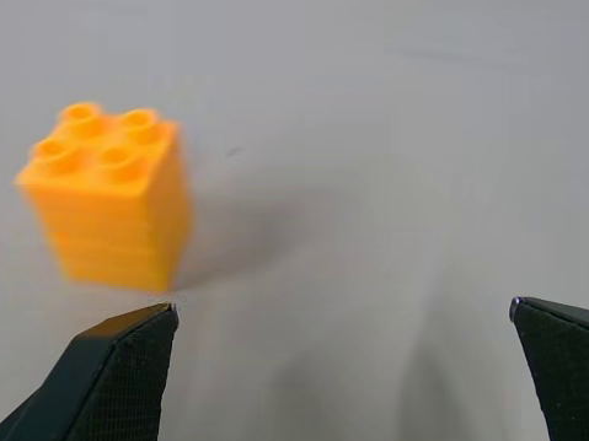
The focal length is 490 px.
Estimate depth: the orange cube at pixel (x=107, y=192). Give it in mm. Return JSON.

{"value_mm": 118}

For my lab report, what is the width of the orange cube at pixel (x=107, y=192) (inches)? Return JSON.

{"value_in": 2}

